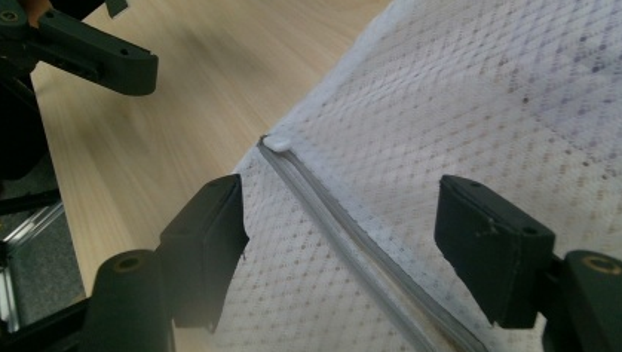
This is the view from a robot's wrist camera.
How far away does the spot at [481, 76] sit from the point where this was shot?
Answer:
~0.151 m
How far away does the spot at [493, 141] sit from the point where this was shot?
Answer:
~0.140 m
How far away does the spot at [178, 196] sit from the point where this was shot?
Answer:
~0.197 m
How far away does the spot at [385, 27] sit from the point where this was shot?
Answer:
~0.167 m
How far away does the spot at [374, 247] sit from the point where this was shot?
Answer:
~0.145 m
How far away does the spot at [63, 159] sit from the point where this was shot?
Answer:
~0.248 m
